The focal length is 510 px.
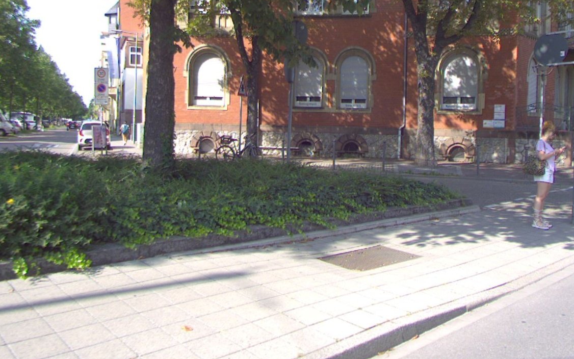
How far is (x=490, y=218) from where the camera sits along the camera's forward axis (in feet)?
29.1

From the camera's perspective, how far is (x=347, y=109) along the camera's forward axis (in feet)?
72.7

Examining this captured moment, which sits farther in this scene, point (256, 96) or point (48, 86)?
point (48, 86)

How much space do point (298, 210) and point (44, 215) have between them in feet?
10.6

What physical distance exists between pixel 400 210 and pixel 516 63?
1488 cm

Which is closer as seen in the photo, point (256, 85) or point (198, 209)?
point (198, 209)

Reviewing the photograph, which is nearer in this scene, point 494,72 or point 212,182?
point 212,182

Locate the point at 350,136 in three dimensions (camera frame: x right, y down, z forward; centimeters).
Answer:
(278, -183, 2217)

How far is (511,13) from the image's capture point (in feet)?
55.5

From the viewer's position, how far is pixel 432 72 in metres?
18.0

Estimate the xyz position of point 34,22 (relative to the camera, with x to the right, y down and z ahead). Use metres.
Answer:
(-24.78, -14.78, 48.18)

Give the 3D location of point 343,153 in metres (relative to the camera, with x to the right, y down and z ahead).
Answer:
(2.50, -1.11, 22.31)

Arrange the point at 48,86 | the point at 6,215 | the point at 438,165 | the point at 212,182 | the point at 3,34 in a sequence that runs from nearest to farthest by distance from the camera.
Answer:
1. the point at 6,215
2. the point at 212,182
3. the point at 438,165
4. the point at 3,34
5. the point at 48,86

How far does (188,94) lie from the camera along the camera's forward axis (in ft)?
72.9

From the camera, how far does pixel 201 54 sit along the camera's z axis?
2229 cm

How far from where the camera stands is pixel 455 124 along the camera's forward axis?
21.1 metres

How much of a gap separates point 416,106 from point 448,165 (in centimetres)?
418

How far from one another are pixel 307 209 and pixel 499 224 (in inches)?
136

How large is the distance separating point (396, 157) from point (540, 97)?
7116 millimetres

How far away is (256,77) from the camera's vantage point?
1919 centimetres

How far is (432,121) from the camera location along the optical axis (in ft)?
60.1

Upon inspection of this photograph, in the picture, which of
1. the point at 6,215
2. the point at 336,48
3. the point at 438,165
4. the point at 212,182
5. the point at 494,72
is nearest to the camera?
the point at 6,215

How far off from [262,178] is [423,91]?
40.4 ft
